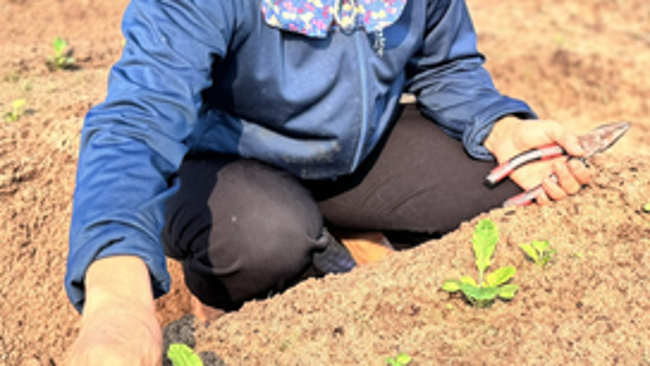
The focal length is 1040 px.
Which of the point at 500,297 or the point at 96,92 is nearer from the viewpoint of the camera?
the point at 500,297

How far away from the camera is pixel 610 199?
2539 mm

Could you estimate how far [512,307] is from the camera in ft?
7.24

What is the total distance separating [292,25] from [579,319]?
2.90 ft

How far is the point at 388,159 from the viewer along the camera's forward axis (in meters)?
2.80

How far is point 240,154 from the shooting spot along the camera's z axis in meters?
2.63

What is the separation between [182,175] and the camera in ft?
8.59

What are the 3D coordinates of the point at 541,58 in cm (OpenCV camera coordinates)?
(99, -57, 469)

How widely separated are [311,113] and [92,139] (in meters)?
0.66

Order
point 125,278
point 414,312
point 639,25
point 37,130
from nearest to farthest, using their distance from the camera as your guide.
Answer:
point 125,278 → point 414,312 → point 37,130 → point 639,25

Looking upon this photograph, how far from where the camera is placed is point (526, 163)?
260 cm

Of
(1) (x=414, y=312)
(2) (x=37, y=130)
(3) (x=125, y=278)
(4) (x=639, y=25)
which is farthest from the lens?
(4) (x=639, y=25)

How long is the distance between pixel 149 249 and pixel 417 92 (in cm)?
118

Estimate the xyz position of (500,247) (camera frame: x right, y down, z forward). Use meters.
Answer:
(0.41, 0.15, 2.39)

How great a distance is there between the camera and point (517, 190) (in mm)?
2693

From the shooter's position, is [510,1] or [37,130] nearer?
[37,130]

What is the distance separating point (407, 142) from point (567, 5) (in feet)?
11.3

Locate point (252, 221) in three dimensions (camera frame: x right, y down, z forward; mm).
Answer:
(-163, 86, 2472)

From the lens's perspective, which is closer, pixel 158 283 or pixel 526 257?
pixel 158 283

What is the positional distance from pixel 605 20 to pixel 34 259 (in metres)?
3.57

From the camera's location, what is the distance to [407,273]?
2.34 metres

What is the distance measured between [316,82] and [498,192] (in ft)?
2.03

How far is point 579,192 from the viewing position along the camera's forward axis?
2561mm
